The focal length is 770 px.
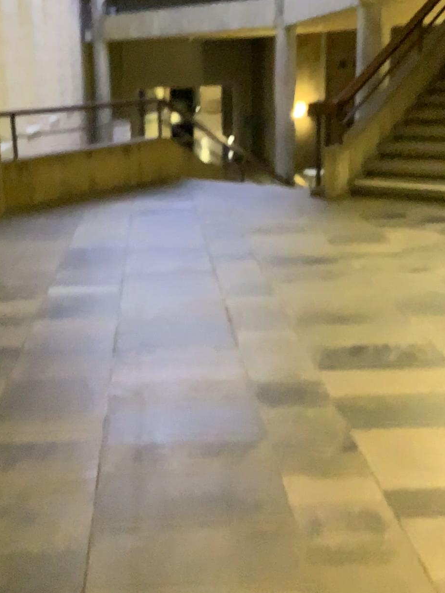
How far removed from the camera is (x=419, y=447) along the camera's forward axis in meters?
2.84

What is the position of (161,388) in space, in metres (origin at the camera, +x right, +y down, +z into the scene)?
(-0.26, 0.39, 3.34)

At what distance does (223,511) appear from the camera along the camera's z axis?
2.44 metres

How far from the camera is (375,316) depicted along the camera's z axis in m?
4.26

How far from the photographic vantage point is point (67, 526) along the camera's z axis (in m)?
2.36

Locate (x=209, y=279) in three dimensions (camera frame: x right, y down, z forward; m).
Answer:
(-0.09, -0.11, 4.90)

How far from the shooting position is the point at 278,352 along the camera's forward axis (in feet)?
12.3

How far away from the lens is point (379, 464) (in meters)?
2.72

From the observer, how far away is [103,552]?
2.25 m

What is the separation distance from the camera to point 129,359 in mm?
3654

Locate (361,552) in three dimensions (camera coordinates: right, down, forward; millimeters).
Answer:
(386, 710, 2256)

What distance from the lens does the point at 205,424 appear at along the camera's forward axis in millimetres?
3010
